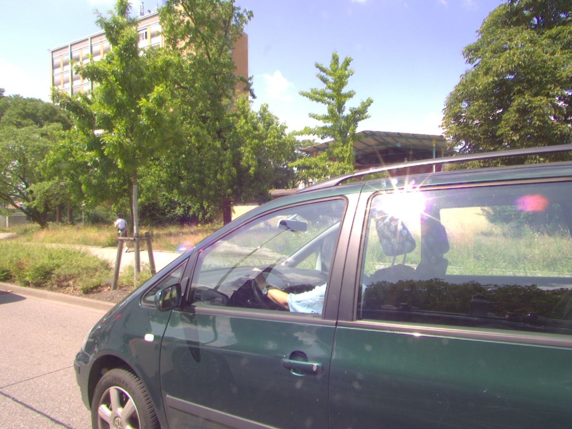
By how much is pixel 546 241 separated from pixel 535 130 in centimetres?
1295

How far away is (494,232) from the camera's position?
131 cm

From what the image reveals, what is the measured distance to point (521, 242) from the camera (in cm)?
130

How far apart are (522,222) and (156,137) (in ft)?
25.7

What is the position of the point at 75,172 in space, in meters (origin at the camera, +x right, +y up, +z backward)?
(-10.06, 1.93, -18.89)

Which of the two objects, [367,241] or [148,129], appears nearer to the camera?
[367,241]

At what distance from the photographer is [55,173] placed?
1805 cm

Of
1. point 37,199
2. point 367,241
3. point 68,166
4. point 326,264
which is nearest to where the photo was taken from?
point 367,241

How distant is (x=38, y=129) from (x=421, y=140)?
114 feet

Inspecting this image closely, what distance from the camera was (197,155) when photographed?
64.3 feet

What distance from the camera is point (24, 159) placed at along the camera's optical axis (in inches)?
1248

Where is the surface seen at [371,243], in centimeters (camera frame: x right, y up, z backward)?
(36, -12, -159)

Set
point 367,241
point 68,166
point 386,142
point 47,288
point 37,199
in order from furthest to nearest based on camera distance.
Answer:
point 386,142, point 37,199, point 68,166, point 47,288, point 367,241

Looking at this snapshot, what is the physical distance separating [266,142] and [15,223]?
4267 cm

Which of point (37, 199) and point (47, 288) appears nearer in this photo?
point (47, 288)

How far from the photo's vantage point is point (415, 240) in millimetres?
1718

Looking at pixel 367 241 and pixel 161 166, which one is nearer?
pixel 367 241

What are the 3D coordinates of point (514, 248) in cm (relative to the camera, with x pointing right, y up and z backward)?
(81, -11, -133)

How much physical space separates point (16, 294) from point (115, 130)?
4.58m

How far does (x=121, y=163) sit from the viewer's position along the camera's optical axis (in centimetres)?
719

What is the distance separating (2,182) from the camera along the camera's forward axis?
28.4 m

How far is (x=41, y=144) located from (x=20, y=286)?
22.3m

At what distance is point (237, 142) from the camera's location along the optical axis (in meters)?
22.3
